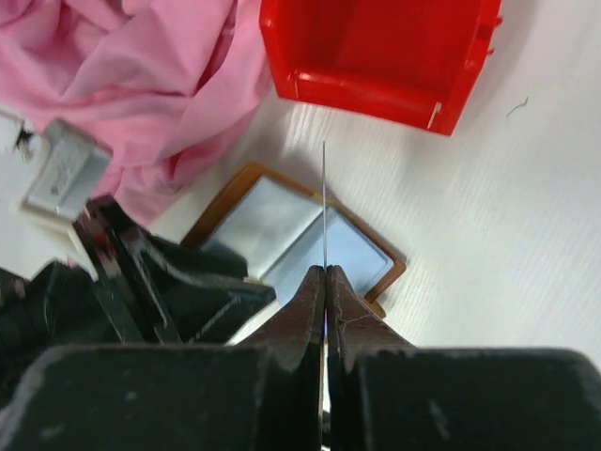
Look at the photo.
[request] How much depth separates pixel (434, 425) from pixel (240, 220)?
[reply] Roughly 297 mm
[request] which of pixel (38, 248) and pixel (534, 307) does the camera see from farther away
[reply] Pixel (38, 248)
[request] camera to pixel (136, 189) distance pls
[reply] Roughly 330 mm
